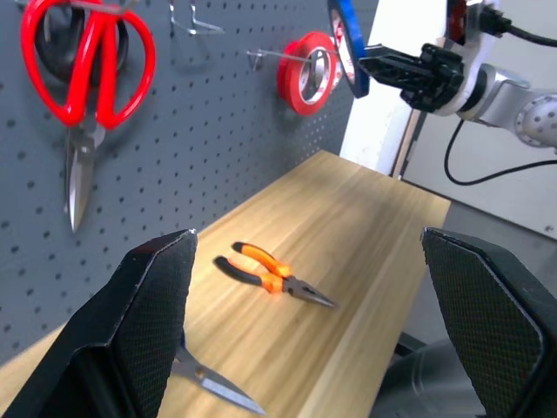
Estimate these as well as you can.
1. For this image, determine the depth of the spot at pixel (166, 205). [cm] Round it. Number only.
39
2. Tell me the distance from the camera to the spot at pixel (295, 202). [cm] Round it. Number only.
58
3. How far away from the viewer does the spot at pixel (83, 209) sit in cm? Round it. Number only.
27
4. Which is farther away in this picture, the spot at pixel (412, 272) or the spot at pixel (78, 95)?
spot at pixel (412, 272)
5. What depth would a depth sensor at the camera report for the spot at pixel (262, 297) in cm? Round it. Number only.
41
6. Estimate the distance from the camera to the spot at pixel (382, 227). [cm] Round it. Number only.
56
